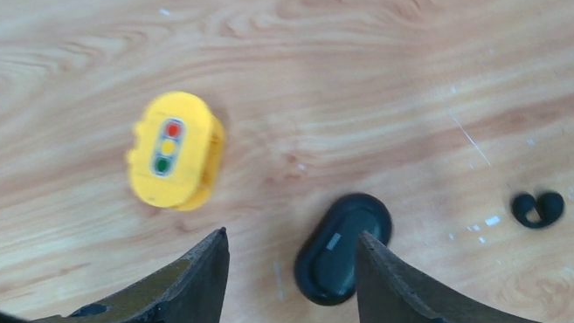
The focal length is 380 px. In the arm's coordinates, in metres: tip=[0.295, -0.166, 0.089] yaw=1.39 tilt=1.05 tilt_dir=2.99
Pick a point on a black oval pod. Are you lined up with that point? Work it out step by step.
Black oval pod: at (356, 215)
Going straight down, the gripper lands at: (297, 244)
Error right in the image ≈ 0.033 m
Error up in the image ≈ 0.015 m
Image right, in the arm's axes = (cos(yaw), sin(yaw)) = (cos(1.39), sin(1.39)) = (0.180, 0.984)
Image up, in the arm's axes = (-sin(yaw), cos(yaw)) = (-0.984, 0.180)
Move = error right × image right + error up × image up = 0.033 × (0.180, 0.984) + 0.015 × (-0.984, 0.180) = (-0.009, 0.035) m
Goal = tip + move = (0.295, -0.166) + (-0.009, 0.035) = (0.286, -0.131) m
Length of the move = √((-0.009)² + 0.035²) = 0.036 m
Lined up (within 0.02 m)? 0.036 ≥ 0.02, so no
